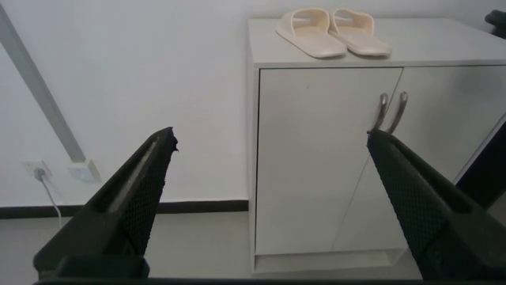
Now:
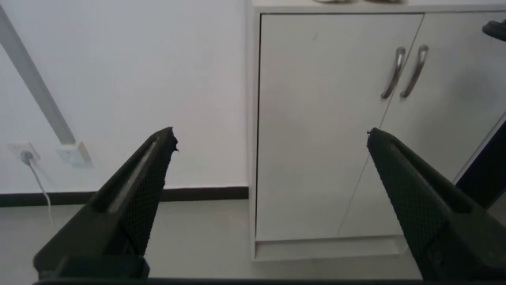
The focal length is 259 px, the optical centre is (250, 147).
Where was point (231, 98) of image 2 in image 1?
[232, 121]
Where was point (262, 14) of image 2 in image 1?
[260, 69]
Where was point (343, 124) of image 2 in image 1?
[334, 156]
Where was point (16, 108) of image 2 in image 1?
[32, 130]
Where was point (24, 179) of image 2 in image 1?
[36, 193]
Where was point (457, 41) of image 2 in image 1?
[434, 88]
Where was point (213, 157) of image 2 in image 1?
[214, 173]
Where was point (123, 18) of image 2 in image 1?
[133, 52]
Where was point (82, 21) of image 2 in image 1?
[95, 54]
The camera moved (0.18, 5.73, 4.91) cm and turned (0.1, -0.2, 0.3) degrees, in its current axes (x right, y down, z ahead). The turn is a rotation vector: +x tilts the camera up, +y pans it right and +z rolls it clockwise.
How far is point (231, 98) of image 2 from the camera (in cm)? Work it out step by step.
Match in image 1: (232, 121)
Lens distortion: small
Without the rotation = (232, 121) rotated by (-0.1, 0.2, -0.3) degrees = (233, 122)
Disparity in y = 122 - 98 = 24 px
Pixels from centre = 122 - 147 = -25 px
Depth = (focal length * move down - pixels from centre * move ahead) / disparity = (259 * 5.73 - (-25) * 4.91) / 24 = (1484.07 - (-122.75)) / 24 = 1606.82 / 24 = 67.0 cm
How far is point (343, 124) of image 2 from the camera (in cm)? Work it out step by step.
Match in image 1: (334, 156)
Lens distortion: small
Without the rotation = (334, 156) rotated by (-0.1, 0.2, -0.3) degrees = (335, 156)
Disparity in y = 156 - 124 = 32 px
Pixels from centre = 156 - 147 = 9 px
Depth = (focal length * move down - pixels from centre * move ahead) / disparity = (259 * 5.73 - 9 * 4.91) / 32 = (1484.07 - 44.19) / 32 = 1439.88 / 32 = 45.0 cm
